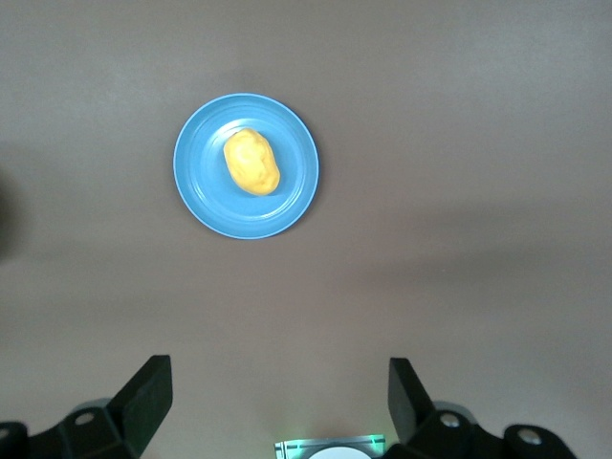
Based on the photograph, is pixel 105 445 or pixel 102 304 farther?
pixel 102 304

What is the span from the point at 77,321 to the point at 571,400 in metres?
0.836

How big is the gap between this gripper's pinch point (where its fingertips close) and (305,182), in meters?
0.376

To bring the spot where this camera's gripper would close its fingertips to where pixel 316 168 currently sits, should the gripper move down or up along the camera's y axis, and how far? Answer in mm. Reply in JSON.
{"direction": "up", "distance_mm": 145}

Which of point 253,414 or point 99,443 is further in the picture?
point 253,414

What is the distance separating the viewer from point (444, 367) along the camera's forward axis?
2.010 ft

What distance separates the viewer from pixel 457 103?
0.509 metres

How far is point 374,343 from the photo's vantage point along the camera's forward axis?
601 mm

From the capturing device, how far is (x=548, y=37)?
0.489 metres

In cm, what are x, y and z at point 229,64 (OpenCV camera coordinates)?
(-10.6, -22.4, 49.6)

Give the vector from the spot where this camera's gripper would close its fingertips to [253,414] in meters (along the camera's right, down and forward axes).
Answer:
(-0.083, 0.257, 0.471)

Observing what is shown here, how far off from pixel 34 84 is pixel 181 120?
0.664ft

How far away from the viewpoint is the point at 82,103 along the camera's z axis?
508 millimetres

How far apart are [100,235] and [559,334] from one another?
2.437 ft

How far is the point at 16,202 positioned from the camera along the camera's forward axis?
54.2 centimetres

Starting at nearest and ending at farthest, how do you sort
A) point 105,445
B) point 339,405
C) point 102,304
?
point 105,445 → point 102,304 → point 339,405

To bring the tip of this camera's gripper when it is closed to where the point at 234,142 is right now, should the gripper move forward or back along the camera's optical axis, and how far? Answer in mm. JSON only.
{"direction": "forward", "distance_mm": 309}

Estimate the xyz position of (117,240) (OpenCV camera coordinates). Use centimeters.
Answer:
(-28.9, 1.4, 55.7)

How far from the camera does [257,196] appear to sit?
53.1 cm

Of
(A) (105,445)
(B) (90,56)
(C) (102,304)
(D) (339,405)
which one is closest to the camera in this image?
(A) (105,445)

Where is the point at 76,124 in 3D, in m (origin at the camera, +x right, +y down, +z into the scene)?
(-0.326, -0.149, 0.515)

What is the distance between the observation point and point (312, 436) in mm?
648

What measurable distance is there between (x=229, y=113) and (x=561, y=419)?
0.748 m

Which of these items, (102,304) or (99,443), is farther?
(102,304)

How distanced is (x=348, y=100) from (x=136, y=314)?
18.13 inches

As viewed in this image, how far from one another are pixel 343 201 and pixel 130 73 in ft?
1.122

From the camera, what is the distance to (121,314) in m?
0.587
